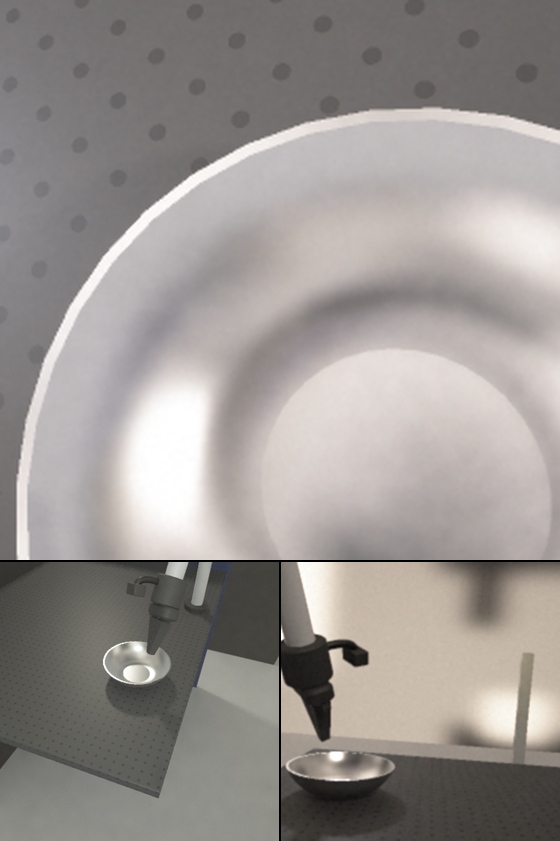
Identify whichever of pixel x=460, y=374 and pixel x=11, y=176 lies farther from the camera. Pixel x=11, y=176.
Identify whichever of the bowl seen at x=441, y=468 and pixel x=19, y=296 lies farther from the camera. Pixel x=19, y=296.
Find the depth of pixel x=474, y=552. About 19.8 cm.
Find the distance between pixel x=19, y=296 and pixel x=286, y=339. About 9.3 cm.
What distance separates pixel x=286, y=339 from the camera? About 21.7 cm.
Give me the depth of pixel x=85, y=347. About 19.1 cm.
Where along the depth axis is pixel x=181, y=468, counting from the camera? About 20.9 cm.
